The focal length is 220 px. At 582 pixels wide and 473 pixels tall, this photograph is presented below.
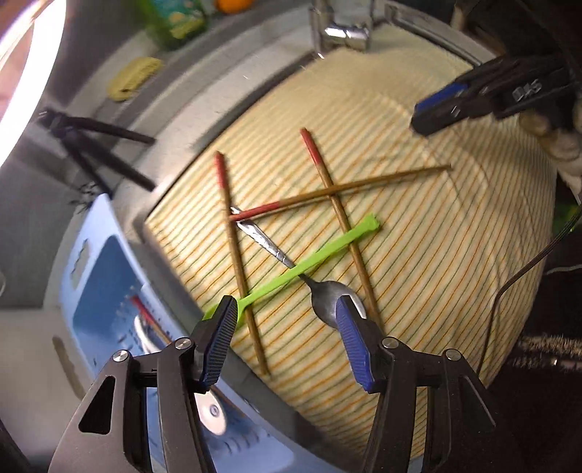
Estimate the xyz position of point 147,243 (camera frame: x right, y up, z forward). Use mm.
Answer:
(-158, -2, 217)

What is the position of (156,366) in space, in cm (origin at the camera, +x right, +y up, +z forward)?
(-4.9, -4.7, 6.3)

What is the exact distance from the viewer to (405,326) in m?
0.17

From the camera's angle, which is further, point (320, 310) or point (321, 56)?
point (321, 56)

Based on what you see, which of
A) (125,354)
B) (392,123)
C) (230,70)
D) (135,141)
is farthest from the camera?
(230,70)

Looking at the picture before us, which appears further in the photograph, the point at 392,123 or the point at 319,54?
the point at 319,54

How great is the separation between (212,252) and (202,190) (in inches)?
2.69

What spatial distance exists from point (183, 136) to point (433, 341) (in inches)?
16.28

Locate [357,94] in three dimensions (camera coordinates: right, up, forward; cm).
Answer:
(8.4, 17.7, 21.7)

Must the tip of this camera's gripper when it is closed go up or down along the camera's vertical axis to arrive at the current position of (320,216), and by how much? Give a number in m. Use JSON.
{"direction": "up", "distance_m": 0.057}

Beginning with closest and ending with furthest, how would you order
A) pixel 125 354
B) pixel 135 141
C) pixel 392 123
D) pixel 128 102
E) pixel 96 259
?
pixel 125 354 < pixel 96 259 < pixel 392 123 < pixel 128 102 < pixel 135 141

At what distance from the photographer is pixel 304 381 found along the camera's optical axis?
0.550 feet

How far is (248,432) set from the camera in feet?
0.61

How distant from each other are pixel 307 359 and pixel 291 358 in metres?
0.01

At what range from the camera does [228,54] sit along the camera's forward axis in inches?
10.93

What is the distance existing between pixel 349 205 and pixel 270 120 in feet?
0.43

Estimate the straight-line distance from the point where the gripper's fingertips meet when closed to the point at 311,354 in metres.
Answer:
0.08

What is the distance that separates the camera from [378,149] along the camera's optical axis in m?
0.20

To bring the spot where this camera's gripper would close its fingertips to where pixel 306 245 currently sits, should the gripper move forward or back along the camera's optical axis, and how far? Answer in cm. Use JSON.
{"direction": "forward", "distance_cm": 6.3}

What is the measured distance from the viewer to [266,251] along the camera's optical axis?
0.20m

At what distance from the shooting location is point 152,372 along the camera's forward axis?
6.0cm

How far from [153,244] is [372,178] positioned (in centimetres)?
23.6

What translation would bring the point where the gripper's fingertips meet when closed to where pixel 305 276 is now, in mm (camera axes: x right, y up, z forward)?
(16, 6, 54)

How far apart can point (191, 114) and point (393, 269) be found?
1.201 ft

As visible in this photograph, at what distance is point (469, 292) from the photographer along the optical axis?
0.16 meters

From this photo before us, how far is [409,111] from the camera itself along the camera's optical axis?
20.1 cm

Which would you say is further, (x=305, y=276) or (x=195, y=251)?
(x=195, y=251)
